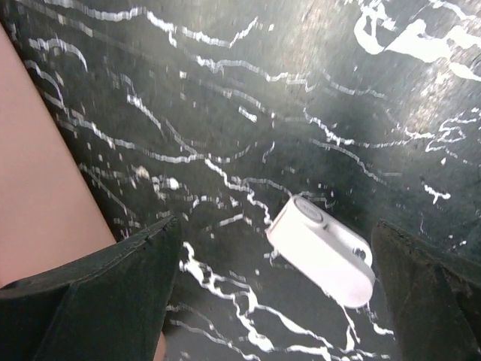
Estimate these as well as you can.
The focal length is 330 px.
lateral move to align with the small white rounded block at (x=322, y=250): right: 2.4 cm
